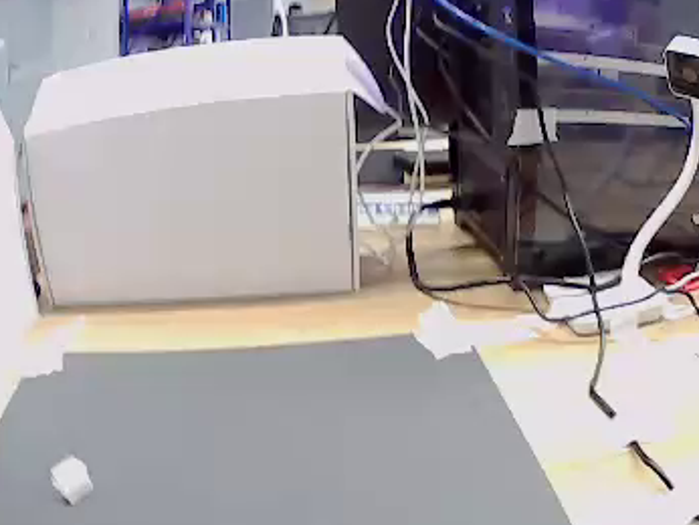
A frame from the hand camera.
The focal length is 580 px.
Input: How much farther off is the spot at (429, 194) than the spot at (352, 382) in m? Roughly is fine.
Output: 0.42 m
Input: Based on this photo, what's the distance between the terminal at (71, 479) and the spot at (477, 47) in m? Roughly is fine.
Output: 0.51 m
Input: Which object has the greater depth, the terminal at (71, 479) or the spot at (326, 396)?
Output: the spot at (326, 396)
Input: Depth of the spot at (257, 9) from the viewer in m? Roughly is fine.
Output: 4.57 m
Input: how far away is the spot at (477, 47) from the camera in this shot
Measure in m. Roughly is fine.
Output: 0.51 m
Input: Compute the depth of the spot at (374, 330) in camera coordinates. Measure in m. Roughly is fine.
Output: 0.48 m
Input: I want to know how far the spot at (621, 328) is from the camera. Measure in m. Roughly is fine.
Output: 0.44 m
